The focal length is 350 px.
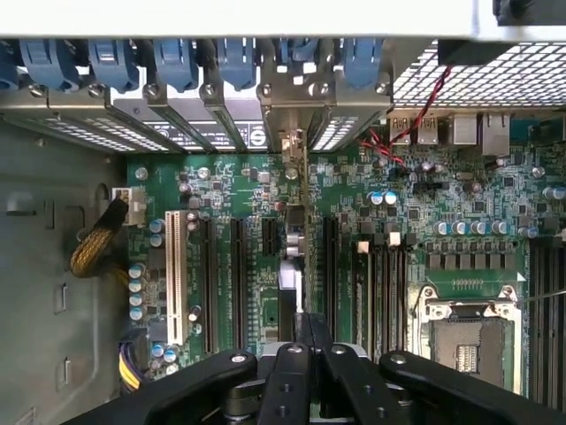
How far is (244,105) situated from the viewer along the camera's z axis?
13.2 centimetres

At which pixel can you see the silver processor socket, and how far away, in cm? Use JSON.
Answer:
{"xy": [468, 342], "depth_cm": 23.7}

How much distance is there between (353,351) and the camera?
0.108 meters

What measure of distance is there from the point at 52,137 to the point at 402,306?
228 millimetres

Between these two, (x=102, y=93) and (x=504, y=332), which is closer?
(x=102, y=93)

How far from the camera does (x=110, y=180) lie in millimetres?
227

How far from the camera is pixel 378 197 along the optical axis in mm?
228

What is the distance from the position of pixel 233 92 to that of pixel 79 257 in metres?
0.111

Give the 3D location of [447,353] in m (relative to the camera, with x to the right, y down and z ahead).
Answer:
(0.114, 0.094, 0.237)

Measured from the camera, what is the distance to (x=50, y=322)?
16.6cm

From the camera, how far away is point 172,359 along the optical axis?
0.232 metres

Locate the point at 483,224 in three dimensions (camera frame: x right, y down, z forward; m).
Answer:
(0.133, 0.005, 0.229)

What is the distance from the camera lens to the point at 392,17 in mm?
82

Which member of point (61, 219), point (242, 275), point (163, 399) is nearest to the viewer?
point (163, 399)

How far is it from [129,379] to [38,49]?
0.175 meters

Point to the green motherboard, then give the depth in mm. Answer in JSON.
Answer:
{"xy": [416, 265], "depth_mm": 237}

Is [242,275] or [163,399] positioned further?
[242,275]

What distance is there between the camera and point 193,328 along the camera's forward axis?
233 millimetres

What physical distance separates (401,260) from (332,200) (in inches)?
2.44
